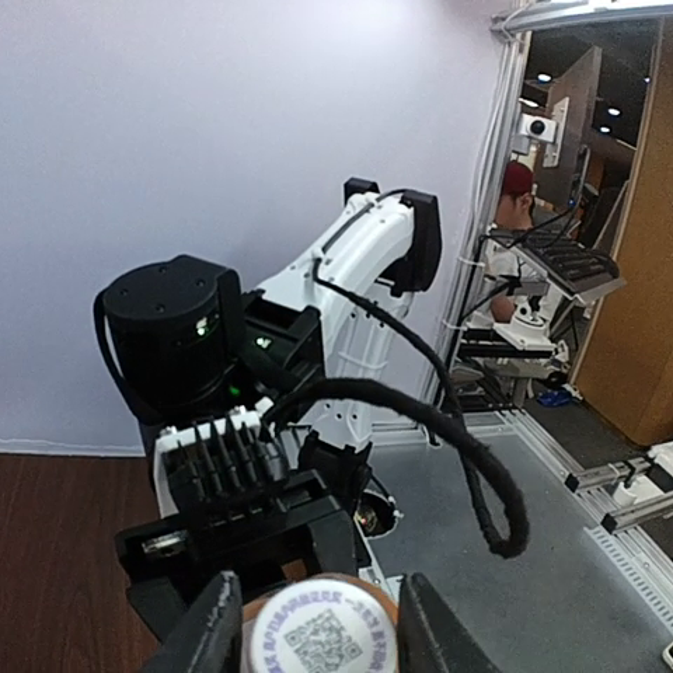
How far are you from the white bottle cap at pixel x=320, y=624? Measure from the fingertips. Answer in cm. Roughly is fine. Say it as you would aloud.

one centimetre

